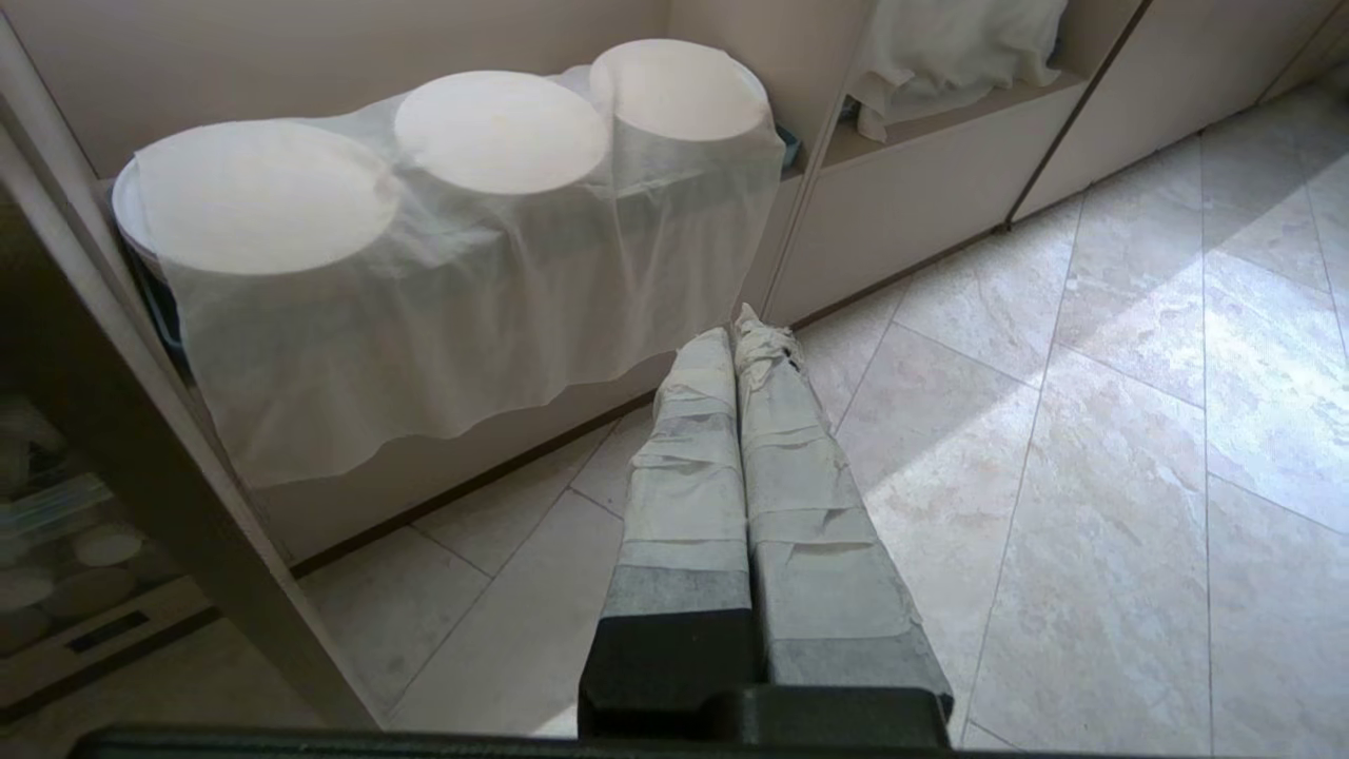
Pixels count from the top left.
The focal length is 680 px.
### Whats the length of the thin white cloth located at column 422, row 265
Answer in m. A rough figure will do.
approx. 0.75 m

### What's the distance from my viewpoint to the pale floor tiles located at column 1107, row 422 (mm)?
approx. 1411 mm

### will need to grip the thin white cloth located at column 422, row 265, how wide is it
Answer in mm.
approx. 429 mm

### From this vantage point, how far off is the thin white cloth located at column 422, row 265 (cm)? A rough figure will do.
approx. 71 cm

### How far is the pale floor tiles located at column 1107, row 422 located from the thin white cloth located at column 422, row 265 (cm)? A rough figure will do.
approx. 137 cm

